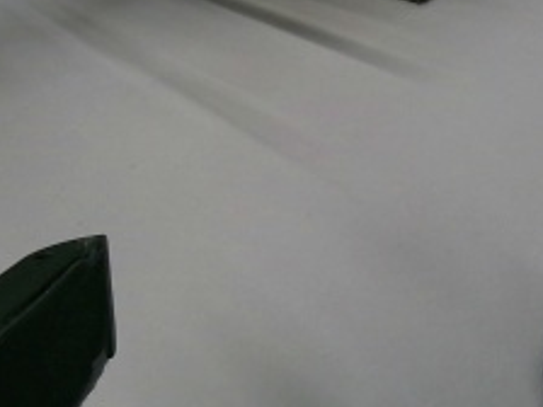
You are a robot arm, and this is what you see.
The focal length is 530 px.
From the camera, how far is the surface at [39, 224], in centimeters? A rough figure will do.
24
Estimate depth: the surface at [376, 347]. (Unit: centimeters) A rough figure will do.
16
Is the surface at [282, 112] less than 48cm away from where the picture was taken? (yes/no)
yes
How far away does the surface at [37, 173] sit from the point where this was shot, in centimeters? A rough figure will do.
26
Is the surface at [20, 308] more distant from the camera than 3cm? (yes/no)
yes
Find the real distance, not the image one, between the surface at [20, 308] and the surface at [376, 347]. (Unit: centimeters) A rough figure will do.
12
